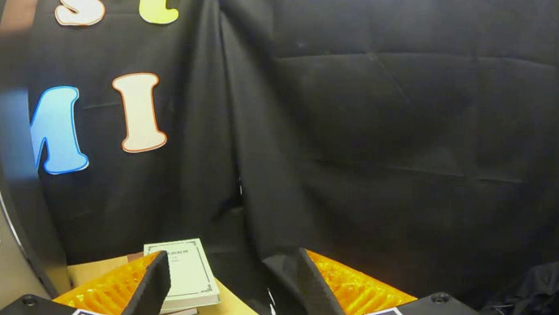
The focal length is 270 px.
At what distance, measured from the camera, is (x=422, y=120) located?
2.018 ft

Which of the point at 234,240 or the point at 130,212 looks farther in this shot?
the point at 234,240

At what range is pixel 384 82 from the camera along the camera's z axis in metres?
0.655

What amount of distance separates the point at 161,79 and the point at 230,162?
44.7 centimetres

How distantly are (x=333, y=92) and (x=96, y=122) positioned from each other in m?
0.770

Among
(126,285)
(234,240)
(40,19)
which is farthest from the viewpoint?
(234,240)

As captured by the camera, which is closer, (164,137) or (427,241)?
(427,241)

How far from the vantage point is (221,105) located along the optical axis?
3.110ft

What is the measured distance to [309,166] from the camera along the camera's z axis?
2.697 feet

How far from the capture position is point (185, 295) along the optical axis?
0.456 meters

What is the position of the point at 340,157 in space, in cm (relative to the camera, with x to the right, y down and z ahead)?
(18.4, 0.3, 76.3)

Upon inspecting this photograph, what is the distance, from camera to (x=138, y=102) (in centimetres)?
79.5

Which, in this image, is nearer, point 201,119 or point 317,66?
point 317,66

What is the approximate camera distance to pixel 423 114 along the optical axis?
2.005 feet

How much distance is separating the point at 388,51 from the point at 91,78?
0.932 m

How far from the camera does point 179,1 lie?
85.9cm

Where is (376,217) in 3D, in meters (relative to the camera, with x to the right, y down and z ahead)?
(0.295, 0.202, 0.715)

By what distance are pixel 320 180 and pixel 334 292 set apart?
709 mm

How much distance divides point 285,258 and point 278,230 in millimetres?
127

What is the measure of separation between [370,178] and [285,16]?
659mm

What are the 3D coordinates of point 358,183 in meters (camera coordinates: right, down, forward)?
(0.236, 0.089, 0.741)

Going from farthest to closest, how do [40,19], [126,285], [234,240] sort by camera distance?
[234,240] → [40,19] → [126,285]

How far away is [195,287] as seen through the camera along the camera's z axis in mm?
481
